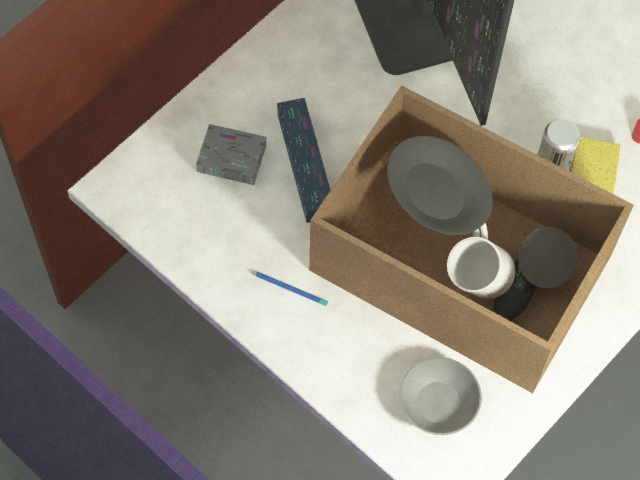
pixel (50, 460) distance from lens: 2.49 m
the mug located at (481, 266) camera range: 2.23 m
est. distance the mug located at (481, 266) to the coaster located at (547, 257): 0.10 m
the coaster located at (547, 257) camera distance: 2.22 m
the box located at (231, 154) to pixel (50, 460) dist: 0.60 m
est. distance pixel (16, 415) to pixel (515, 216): 0.85 m
